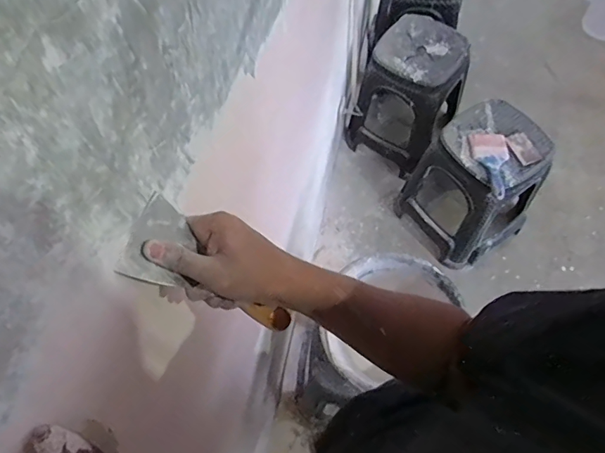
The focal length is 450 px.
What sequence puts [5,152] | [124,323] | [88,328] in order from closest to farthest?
[5,152]
[88,328]
[124,323]

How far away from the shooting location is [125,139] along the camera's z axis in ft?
1.02

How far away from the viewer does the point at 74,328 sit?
30.1cm

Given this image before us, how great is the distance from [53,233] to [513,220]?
170.7cm

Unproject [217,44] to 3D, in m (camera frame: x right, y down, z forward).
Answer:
(-0.084, -0.179, 0.441)

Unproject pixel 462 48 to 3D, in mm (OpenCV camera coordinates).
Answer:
(519, -576, 1451)

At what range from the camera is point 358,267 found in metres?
0.99

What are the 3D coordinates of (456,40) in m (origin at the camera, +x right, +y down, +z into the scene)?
(0.514, -0.620, 1.489)

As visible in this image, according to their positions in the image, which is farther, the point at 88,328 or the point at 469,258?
the point at 469,258

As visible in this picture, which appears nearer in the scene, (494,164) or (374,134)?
(494,164)

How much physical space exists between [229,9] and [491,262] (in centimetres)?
148.4

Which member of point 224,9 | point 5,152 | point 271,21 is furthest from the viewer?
point 271,21

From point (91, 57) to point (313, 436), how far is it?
4.505 ft

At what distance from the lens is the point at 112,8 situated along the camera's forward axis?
27.0 cm

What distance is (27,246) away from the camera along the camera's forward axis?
0.794ft

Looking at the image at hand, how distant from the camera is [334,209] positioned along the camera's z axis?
1737 mm

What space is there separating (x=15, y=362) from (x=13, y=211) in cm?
8.8

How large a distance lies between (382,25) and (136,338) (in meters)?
1.84

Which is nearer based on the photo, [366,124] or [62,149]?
[62,149]

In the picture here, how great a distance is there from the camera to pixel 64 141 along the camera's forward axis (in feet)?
0.83

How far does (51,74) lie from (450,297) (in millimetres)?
870

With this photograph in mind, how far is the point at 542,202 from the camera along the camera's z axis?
5.750 ft

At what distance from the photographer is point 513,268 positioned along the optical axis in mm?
1656
